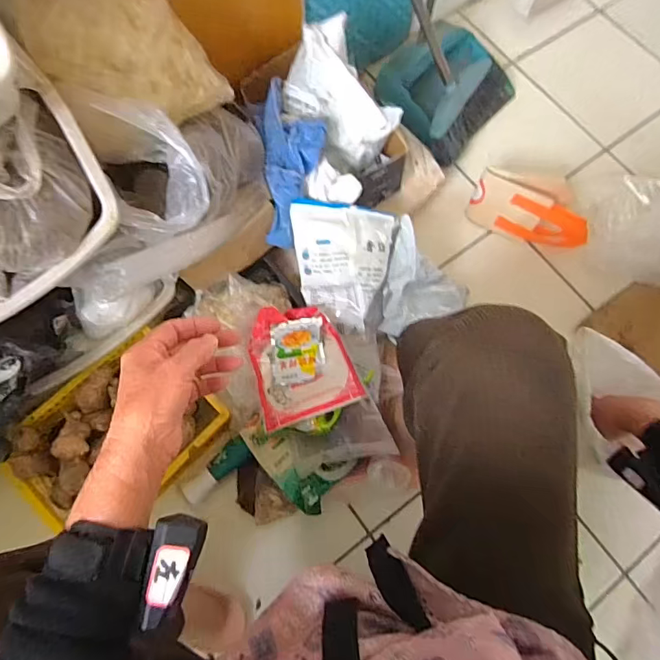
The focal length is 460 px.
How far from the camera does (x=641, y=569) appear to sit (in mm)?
738

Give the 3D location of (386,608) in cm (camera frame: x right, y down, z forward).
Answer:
(5.4, 26.5, 44.1)

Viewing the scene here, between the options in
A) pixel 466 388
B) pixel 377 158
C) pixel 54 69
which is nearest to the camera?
pixel 466 388

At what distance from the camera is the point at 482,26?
3.831 ft

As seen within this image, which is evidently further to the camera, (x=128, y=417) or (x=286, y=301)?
(x=286, y=301)

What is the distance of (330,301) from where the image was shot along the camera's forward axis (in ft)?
2.688

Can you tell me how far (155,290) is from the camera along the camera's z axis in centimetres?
77.7

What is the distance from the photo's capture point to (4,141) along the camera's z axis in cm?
48.6

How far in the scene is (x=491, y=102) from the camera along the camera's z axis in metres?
1.022

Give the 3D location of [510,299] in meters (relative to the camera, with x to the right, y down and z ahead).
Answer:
(0.389, -0.066, 1.001)

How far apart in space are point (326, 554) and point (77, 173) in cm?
67.9

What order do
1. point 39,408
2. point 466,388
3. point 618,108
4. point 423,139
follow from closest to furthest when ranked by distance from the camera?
point 466,388
point 39,408
point 423,139
point 618,108

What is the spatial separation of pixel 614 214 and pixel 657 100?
46.1cm

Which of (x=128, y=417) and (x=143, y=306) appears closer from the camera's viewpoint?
(x=128, y=417)

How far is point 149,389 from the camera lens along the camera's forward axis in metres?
0.340

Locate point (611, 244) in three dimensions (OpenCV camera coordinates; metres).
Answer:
(0.522, -0.158, 0.863)

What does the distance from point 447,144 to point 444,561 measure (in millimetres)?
793

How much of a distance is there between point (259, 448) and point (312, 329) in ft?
0.703

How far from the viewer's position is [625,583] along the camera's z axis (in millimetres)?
764

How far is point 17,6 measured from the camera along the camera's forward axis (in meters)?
0.533

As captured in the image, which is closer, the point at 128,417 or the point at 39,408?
the point at 128,417

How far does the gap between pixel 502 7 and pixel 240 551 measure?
4.440ft

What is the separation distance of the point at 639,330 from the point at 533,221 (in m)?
0.309
